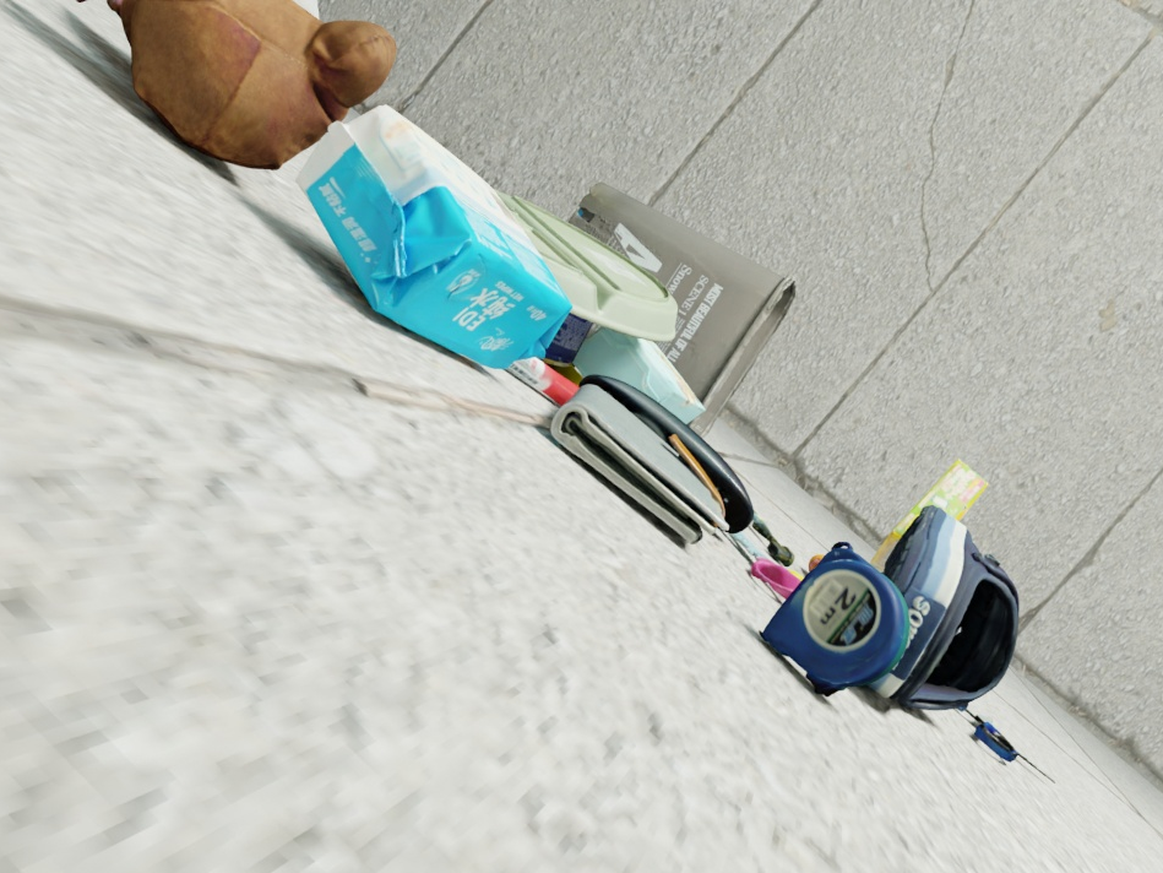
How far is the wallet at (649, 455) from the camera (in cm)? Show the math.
Edges: (564, 403), (719, 530)
Real span across the view ≈ 10.9 cm
Apparent span = sqrt((719 - 564)^2 + (530 - 403)^2) = 200 px
Focal length ≈ 1120 px
Distance from the camera = focal length * real span / apparent span = 1120 * 10.9 / 200 = 61.0 cm
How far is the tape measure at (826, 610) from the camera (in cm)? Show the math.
Edges: (890, 579), (803, 670)
Real span across the view ≈ 5.4 cm
Apparent span = sqrt((890 - 803)^2 + (670 - 579)^2) = 126 px
Distance from the camera = focal length * real span / apparent span = 1120 * 5.4 / 126 = 48.0 cm
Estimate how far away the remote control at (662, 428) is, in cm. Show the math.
Edges: (595, 375), (750, 524)
Real span across the view ≈ 13.3 cm
Apparent span = sqrt((750 - 595)^2 + (524 - 375)^2) = 215 px
Distance from the camera = focal length * real span / apparent span = 1120 * 13.3 / 215 = 69.3 cm
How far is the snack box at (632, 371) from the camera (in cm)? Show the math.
Edges: (578, 350), (705, 409)
Real span across the view ≈ 11.2 cm
Apparent span = sqrt((705 - 578)^2 + (409 - 350)^2) = 140 px
Distance from the camera = focal length * real span / apparent span = 1120 * 11.2 / 140 = 89.6 cm
